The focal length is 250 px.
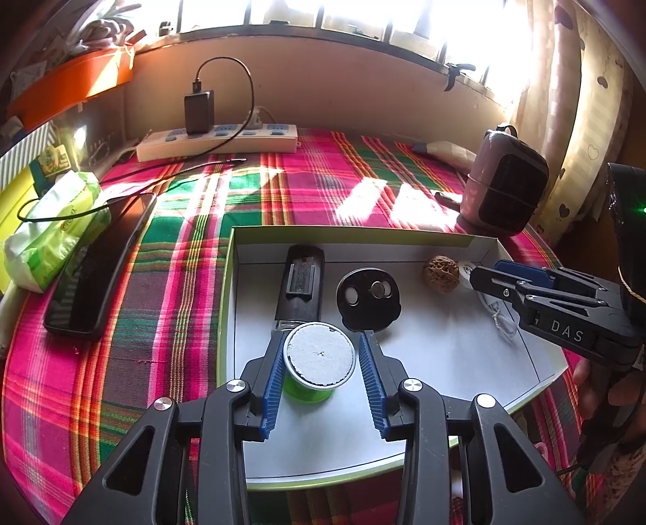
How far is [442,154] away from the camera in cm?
41.7

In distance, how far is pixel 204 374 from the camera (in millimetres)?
122

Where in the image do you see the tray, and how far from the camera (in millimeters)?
[444, 356], 152 millimeters

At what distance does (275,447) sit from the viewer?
0.335ft

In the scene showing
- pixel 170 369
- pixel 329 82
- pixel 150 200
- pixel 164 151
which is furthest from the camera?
pixel 329 82

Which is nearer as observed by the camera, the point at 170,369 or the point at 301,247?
the point at 170,369

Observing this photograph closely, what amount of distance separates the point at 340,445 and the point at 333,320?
7.8 centimetres

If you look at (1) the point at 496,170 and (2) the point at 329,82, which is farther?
(2) the point at 329,82

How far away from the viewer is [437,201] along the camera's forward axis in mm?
310

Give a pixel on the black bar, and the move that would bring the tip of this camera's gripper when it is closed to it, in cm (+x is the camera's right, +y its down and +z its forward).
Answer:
(301, 284), offset (-1.2, -2.9, 1.5)

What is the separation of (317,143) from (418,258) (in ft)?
0.934

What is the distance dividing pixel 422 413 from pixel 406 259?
6.13 inches

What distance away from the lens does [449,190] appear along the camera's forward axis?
0.347 meters

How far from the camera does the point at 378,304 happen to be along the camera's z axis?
155 mm

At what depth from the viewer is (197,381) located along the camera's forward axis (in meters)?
0.119

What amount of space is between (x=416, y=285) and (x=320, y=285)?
8.4cm

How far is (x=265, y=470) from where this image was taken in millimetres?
93

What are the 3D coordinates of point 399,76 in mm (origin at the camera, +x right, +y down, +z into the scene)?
(160, -412, 379)

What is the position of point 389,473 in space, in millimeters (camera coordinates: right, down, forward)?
(36, 108, 100)
